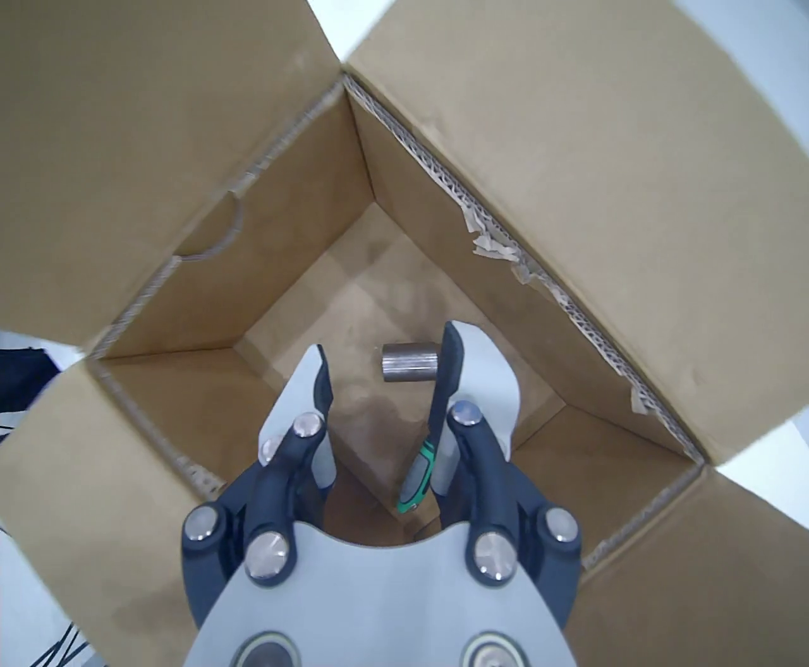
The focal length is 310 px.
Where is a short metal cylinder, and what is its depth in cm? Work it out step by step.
Pixel: (411, 362)
Endpoints: (410, 343), (411, 381)
Apparent size = √((411 − 410)² + (381 − 343)²) = 38 px
True size ≈ 3.7 cm
Depth = focal length × true size ÷ apparent size = 310 × 3.7 ÷ 38 = 30.2 cm
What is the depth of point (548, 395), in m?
0.312
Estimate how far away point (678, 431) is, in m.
0.161
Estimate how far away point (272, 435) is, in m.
0.092
